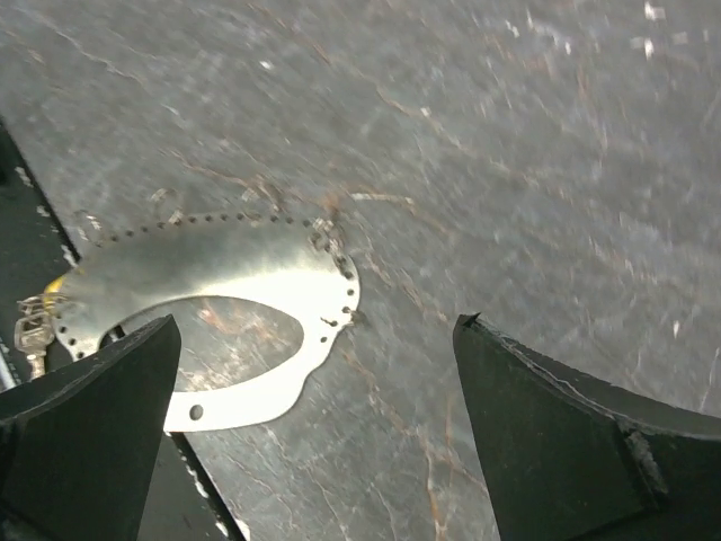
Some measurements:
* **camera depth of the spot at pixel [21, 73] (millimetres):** 317
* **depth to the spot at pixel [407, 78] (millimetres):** 291
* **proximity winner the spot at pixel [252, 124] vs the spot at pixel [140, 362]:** spot at pixel [140, 362]
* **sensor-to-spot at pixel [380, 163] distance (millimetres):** 277
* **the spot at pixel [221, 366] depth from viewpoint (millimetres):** 250
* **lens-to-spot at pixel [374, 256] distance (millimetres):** 262
